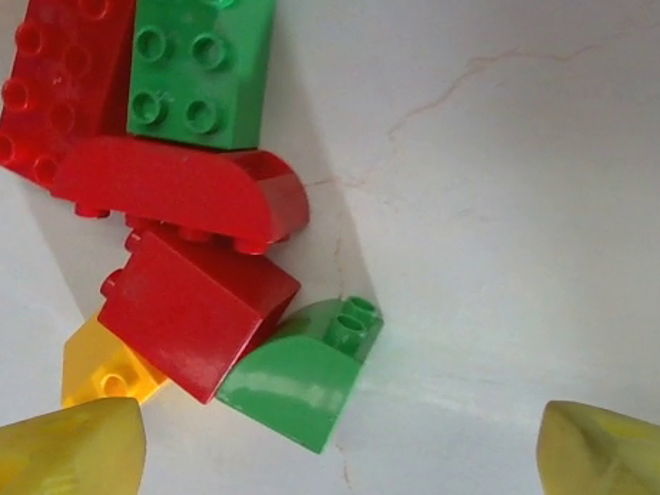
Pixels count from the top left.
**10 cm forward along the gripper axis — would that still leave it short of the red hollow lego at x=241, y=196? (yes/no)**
No.

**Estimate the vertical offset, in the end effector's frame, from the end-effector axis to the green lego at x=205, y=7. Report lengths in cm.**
up 5.8

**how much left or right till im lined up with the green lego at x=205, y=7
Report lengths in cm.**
left 3.5

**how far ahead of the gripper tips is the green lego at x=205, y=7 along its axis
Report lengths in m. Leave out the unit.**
0.082

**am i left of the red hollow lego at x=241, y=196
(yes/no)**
No.

